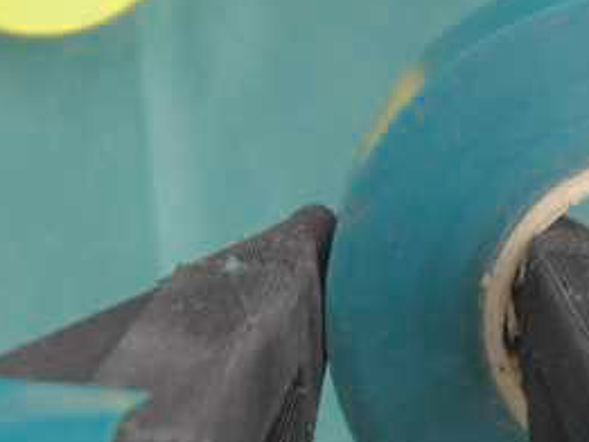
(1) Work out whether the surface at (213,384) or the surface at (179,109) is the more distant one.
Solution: The surface at (179,109), it's more distant.
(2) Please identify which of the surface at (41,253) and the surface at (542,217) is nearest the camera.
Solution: The surface at (542,217) is closer.
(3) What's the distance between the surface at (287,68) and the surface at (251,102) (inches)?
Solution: Around 0.5 inches, point to point.
